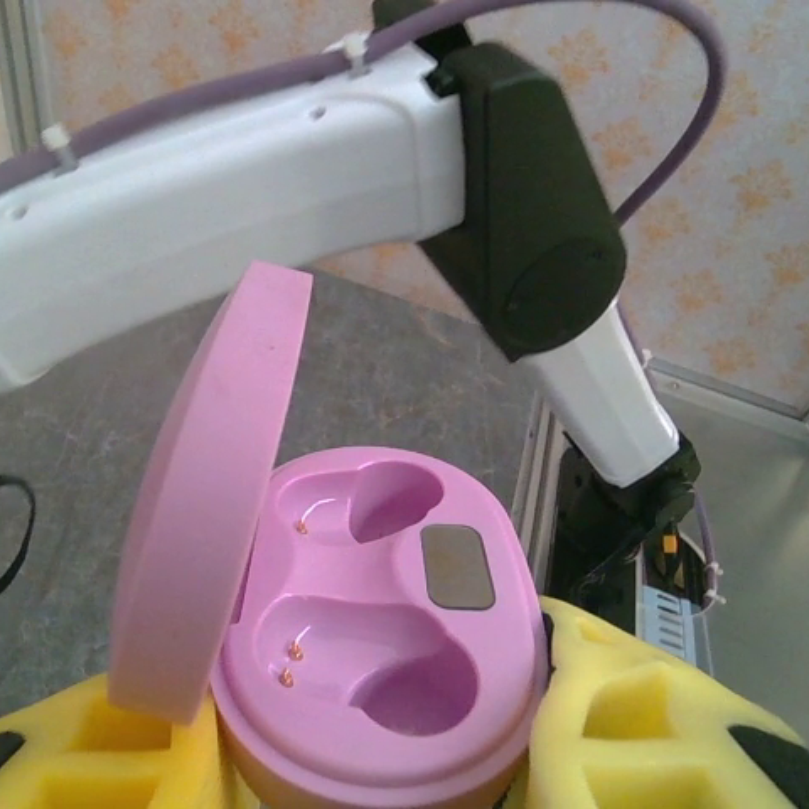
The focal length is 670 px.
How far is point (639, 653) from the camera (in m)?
0.07
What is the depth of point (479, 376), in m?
0.70
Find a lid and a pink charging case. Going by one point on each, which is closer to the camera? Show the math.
Lid: at (216, 445), depth: about 5.5 cm
Pink charging case: at (348, 594), depth: about 8.1 cm
Comparison: 5.5 < 8.1
Closer: lid
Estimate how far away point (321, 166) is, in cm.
20.6
